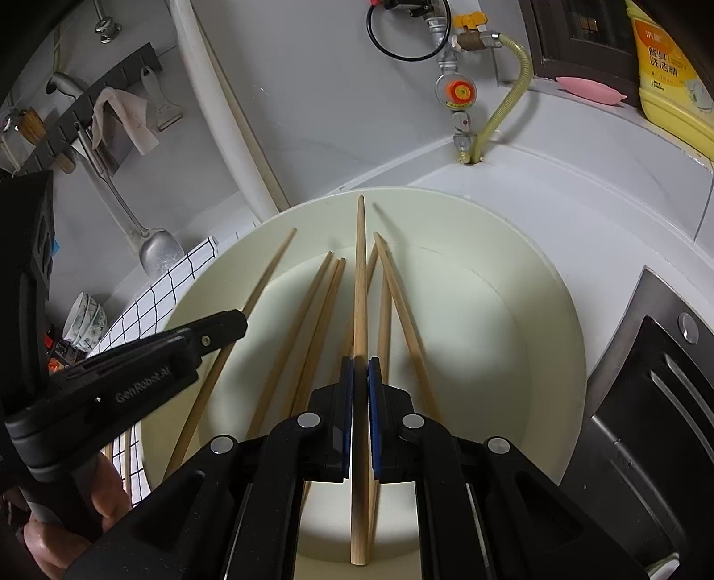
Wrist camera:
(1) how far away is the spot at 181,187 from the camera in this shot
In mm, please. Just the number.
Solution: 425
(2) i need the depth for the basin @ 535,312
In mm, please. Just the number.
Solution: 141
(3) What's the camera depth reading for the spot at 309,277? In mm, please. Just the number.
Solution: 259
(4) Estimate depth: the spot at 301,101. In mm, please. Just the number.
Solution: 242
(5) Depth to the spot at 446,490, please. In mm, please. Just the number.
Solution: 50
